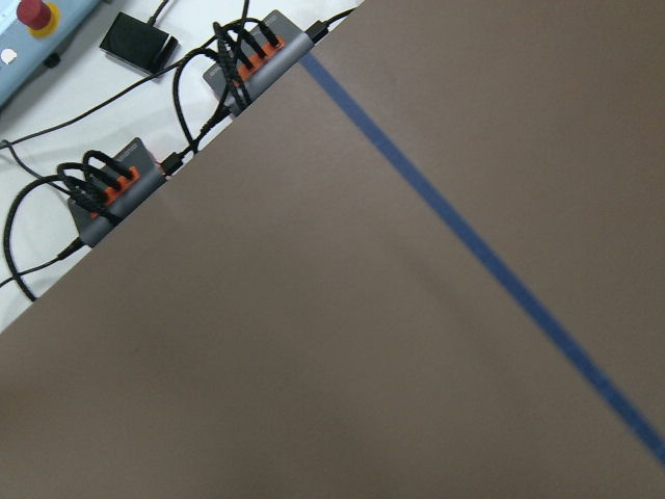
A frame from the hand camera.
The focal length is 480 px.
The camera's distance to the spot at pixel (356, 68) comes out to 32.6 cm.
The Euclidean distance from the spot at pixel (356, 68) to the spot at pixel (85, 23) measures 34.2 cm.
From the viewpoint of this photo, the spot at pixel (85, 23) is 49.8 cm away.
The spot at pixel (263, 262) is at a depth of 31.8 cm.
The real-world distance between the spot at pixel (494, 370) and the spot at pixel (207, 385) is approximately 18.0 cm.
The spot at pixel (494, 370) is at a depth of 28.2 cm.
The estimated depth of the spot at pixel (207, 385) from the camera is 31.3 cm.
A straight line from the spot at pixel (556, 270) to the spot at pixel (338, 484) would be 18.1 cm long.
